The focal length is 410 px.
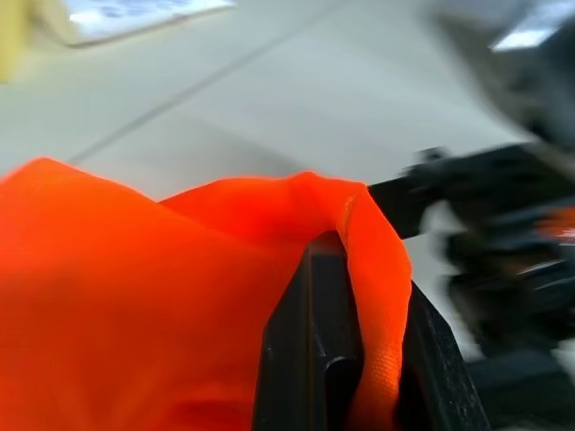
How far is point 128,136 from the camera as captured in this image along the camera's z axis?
233 mm

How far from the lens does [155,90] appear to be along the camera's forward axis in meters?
0.27

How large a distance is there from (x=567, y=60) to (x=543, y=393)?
7.2cm

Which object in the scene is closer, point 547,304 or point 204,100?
point 547,304

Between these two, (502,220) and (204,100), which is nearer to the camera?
(502,220)

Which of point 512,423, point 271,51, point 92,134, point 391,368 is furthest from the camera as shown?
point 271,51

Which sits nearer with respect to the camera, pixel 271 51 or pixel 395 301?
pixel 395 301

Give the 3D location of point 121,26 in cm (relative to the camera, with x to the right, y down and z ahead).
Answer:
(-11.4, -13.1, 27.9)

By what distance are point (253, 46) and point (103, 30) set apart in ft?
0.38

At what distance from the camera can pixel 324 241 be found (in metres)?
0.08

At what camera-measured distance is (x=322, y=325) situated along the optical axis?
0.201ft

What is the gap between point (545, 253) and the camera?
0.09 metres

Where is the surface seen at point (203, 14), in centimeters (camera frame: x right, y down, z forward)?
(-7.1, -17.1, 34.2)

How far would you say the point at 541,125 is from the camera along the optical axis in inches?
3.61

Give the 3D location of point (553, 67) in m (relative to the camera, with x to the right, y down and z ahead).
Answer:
(0.051, -0.028, 0.074)

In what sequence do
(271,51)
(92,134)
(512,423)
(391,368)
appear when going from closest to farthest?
1. (391,368)
2. (512,423)
3. (92,134)
4. (271,51)

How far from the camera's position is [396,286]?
0.214 ft

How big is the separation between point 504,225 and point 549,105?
0.097 feet

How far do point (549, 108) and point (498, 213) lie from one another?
0.090 feet

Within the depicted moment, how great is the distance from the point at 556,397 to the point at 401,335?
2.25 inches

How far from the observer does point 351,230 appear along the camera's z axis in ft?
0.26

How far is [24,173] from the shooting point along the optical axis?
0.17m

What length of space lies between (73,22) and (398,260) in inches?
10.91
